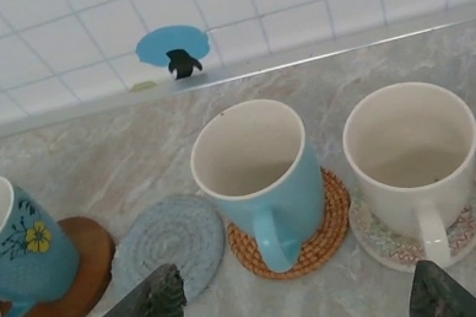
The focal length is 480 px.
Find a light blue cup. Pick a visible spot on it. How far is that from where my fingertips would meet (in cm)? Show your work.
Where the fingertips would meet: pixel (297, 289), depth: about 9.5 cm
Light blue cup: pixel (253, 162), depth: about 37.5 cm
Ahead = object depth - fingertip depth = 37.5 - 9.5 = 28.0 cm
Right of the fingertips: about -2.8 cm
Down from the fingertips: about 0.3 cm
Straight-line distance = sqrt(ahead^2 + right^2 + down^2) = sqrt(28.0^2 + (-2.8)^2 + 0.3^2) = 28.1 cm
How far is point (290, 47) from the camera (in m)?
0.576
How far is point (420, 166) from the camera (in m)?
0.378
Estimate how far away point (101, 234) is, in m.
0.443
